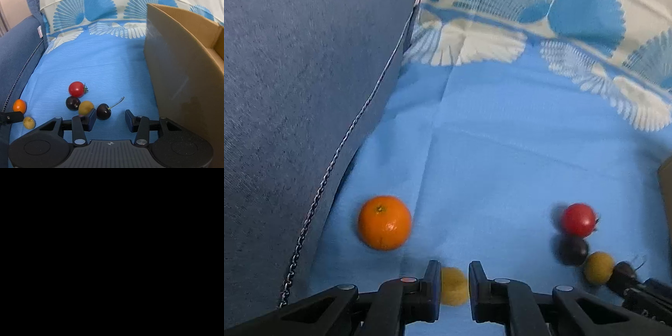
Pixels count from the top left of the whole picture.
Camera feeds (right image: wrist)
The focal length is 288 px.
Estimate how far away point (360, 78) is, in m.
0.205
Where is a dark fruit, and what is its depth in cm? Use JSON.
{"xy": [572, 250], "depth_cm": 22.3}
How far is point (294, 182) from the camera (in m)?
0.142
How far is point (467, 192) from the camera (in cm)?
24.7
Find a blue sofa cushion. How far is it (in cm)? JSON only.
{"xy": [252, 114], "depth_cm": 9.8}
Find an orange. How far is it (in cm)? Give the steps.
Location: (384, 223)
Opposite edges: (357, 223), (411, 223)
Apparent span = 411 − 357 = 54 px
Real span ≈ 3.9 cm
Distance from the camera = focal length × real span ÷ apparent span = 288 × 3.9 ÷ 54 = 20.8 cm
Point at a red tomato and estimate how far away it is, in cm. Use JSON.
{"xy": [579, 219], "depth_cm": 23.2}
